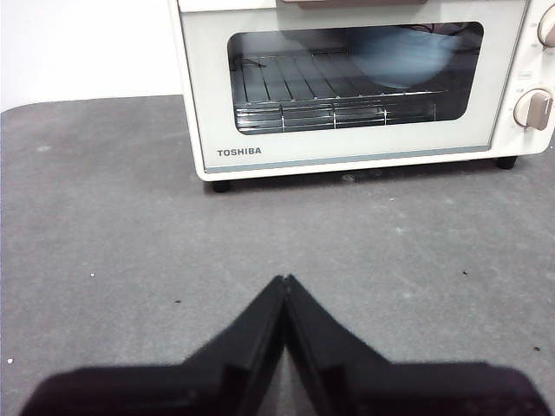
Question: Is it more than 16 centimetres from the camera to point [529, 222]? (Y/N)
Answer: Y

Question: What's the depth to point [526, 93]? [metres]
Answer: About 0.368 metres

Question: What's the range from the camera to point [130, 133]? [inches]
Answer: About 21.7 inches

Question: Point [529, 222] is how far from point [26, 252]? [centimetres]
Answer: About 43.9 centimetres

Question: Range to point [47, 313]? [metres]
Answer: About 0.278 metres

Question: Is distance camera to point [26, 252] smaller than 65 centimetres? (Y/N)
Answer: Y

